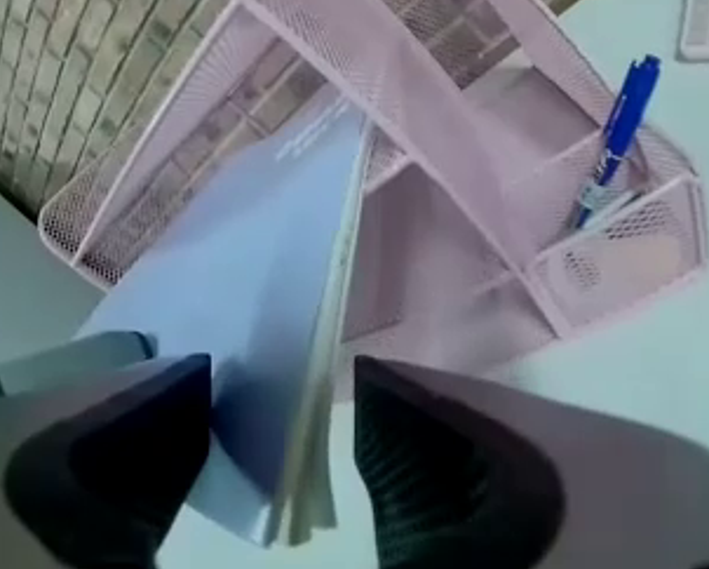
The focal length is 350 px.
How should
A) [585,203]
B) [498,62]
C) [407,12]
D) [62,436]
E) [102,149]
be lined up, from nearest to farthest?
[62,436] → [585,203] → [407,12] → [498,62] → [102,149]

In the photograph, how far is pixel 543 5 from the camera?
0.152m

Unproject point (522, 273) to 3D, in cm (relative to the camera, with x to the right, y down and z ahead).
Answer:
(7.7, -0.2, 16.3)

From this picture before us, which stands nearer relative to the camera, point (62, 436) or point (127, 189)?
point (62, 436)

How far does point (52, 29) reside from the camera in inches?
15.03

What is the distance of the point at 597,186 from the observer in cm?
17.2

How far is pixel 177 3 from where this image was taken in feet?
1.219

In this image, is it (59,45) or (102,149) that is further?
(102,149)

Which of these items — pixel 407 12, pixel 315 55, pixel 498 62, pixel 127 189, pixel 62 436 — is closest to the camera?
pixel 62 436

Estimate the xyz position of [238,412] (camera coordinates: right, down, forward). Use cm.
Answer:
(-3.4, 4.0, 10.6)

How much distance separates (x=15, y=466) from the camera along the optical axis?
0.037 m

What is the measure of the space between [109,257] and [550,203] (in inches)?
11.44

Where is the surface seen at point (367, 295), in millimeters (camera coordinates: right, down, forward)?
(8, 6, 219)

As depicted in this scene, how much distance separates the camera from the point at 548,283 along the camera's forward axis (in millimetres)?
178

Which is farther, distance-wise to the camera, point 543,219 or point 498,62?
point 498,62

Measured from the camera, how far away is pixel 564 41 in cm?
15.9

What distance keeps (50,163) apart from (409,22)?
2.808 ft

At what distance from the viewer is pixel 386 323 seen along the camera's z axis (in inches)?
8.06

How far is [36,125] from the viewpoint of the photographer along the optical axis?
54.4 cm

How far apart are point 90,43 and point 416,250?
657 millimetres

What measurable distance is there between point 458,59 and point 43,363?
0.545m

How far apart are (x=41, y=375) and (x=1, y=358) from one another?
2.645 feet

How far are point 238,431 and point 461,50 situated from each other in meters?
0.514
